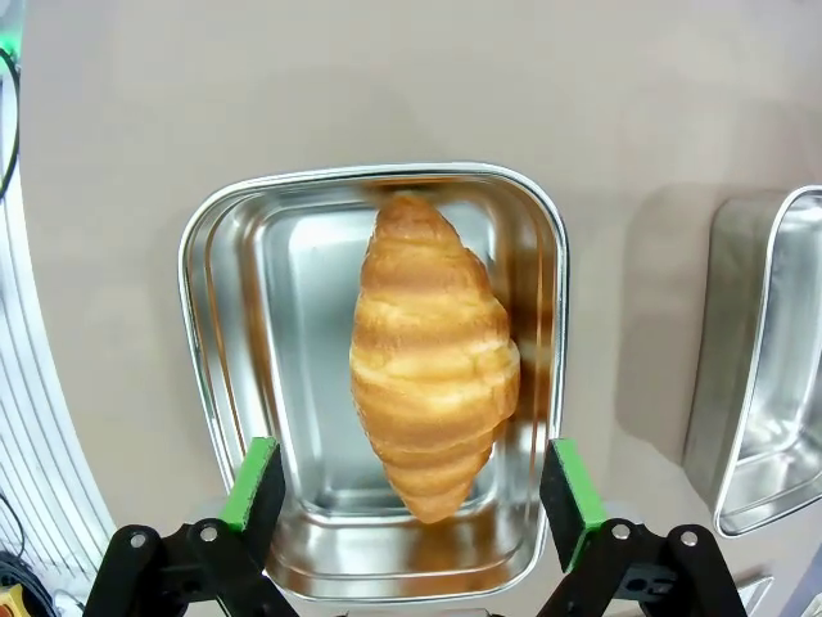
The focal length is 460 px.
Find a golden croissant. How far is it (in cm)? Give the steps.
Pixel: (429, 359)
Edge pixels: (349, 358), (519, 358)
Apparent size = 519 − 349 = 170 px
True size ≈ 6.5 cm
Distance = focal length × true size ÷ apparent size = 460 × 6.5 ÷ 170 = 17.6 cm
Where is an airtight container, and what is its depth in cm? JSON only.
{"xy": [206, 270], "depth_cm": 14.9}
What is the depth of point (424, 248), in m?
0.16
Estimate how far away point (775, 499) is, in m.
0.20
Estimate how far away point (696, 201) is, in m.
0.19
